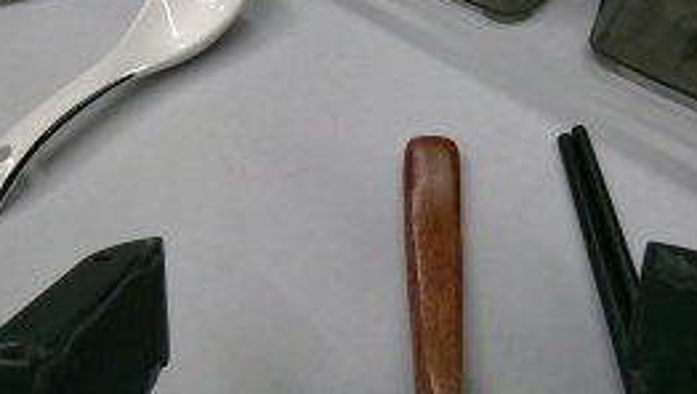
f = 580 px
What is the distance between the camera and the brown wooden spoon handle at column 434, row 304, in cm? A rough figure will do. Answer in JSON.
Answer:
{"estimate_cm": 14}
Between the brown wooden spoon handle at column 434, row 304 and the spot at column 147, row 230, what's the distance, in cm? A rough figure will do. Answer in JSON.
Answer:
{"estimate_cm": 9}
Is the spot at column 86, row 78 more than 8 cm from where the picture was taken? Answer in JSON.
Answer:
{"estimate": true}
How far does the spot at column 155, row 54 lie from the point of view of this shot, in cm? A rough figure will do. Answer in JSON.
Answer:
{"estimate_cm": 21}
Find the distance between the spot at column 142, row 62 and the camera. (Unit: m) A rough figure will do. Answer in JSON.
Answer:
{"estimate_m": 0.20}
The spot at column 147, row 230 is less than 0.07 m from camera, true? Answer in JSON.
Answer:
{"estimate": false}
